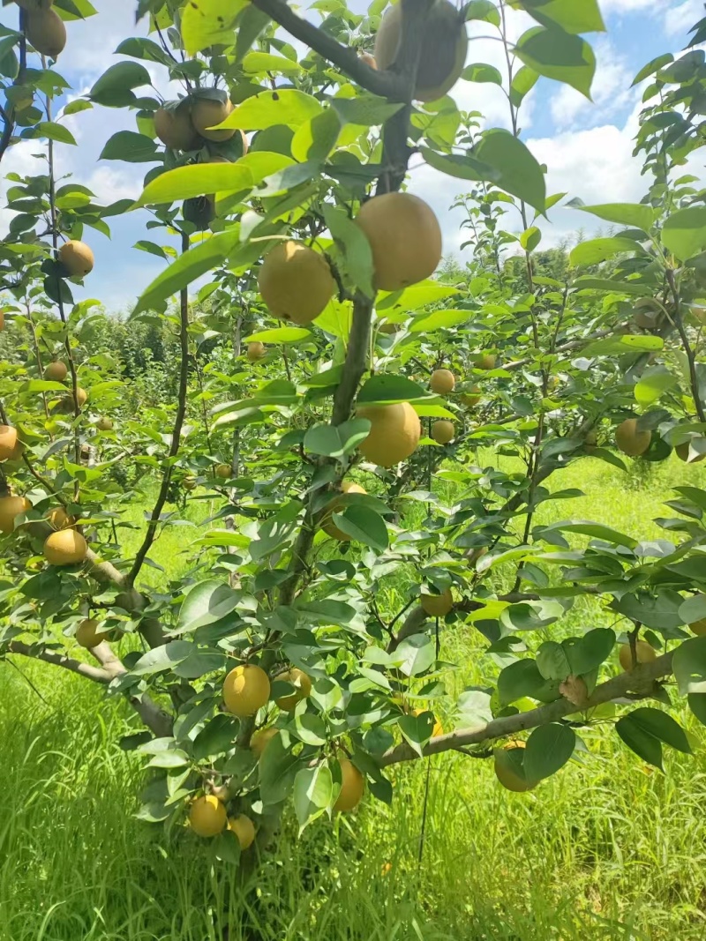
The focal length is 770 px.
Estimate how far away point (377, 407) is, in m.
0.78
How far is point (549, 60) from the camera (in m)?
0.62
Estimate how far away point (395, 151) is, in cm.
64.6
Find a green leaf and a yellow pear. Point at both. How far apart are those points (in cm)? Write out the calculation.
Green leaf: pixel (197, 182), depth ~ 56.8 cm
Yellow pear: pixel (400, 239), depth ~ 62.8 cm
Offset across the image ~ 15.6 cm
Depth offset = 62.8 - 56.8 = 6.0 cm
Straight-line distance = sqrt(offset across the image**2 + depth offset**2) = sqrt(15.6**2 + 6.0**2) = 16.7 cm
